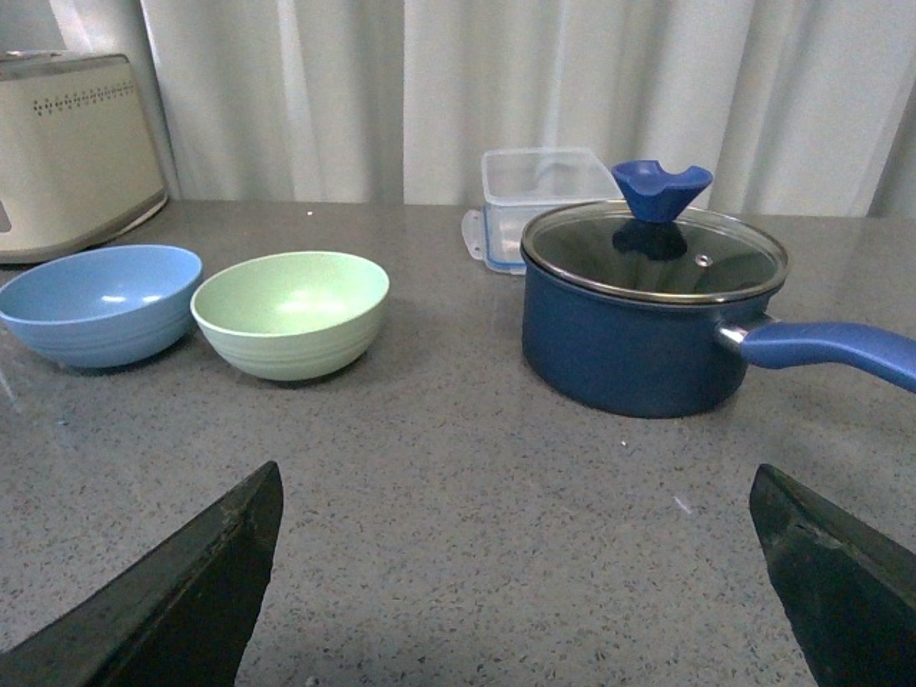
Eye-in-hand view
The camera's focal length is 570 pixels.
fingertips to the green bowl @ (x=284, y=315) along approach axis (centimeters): 32
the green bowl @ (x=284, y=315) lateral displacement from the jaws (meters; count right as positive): -0.15
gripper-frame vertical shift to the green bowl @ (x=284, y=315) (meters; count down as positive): 0.13
